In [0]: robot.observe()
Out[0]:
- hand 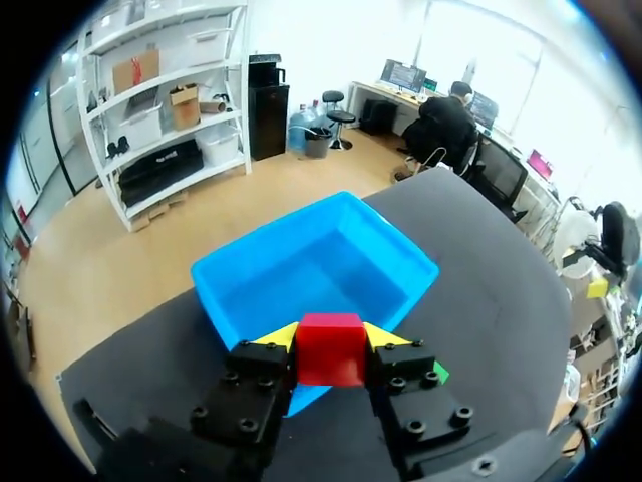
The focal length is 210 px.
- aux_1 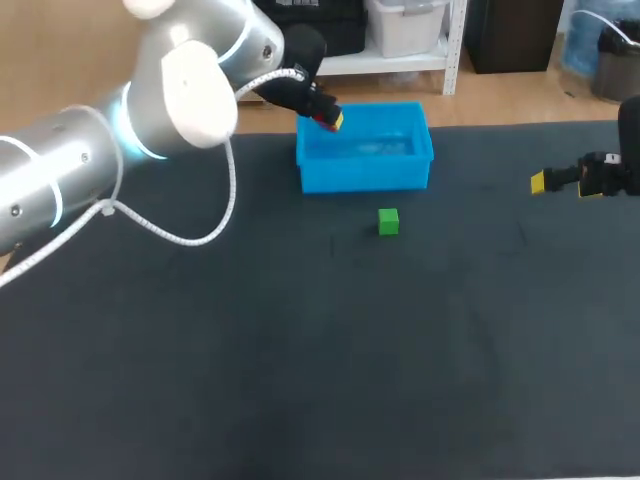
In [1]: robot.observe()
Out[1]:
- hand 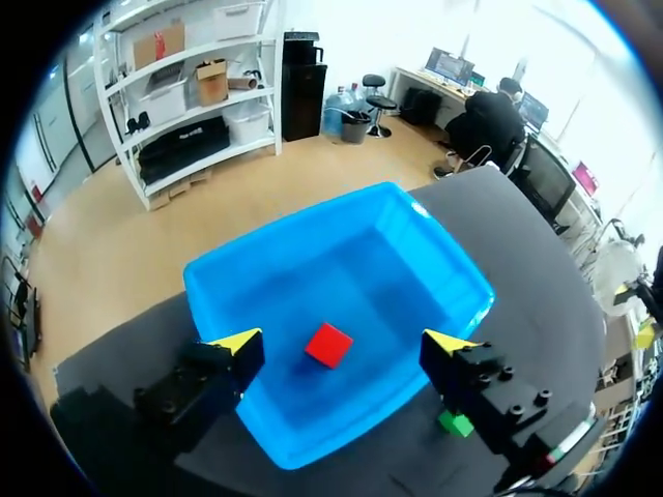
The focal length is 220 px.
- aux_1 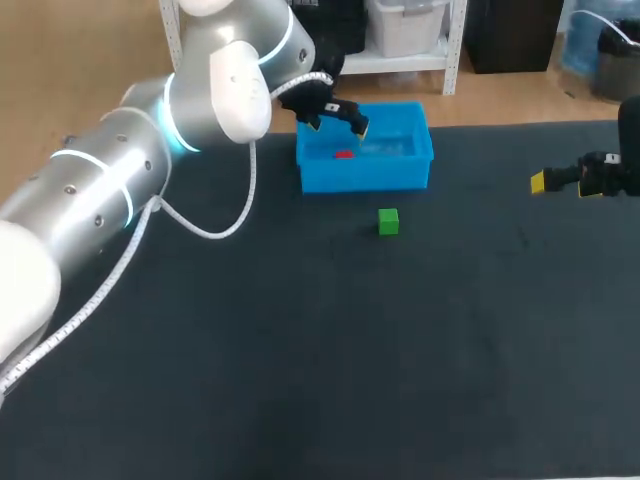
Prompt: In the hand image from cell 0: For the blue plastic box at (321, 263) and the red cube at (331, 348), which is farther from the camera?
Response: the blue plastic box

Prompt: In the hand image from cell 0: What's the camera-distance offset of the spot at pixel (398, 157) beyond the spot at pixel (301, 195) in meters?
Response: 0.749 meters

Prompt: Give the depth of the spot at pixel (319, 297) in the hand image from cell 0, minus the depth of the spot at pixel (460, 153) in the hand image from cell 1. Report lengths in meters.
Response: -1.134 meters

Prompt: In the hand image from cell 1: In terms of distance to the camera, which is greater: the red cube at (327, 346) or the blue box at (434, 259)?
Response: the blue box

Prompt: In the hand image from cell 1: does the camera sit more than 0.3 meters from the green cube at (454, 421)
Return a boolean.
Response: false

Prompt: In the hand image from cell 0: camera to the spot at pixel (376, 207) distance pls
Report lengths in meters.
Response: 0.392 meters

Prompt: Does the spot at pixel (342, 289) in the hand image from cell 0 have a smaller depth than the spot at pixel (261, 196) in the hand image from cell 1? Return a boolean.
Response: true

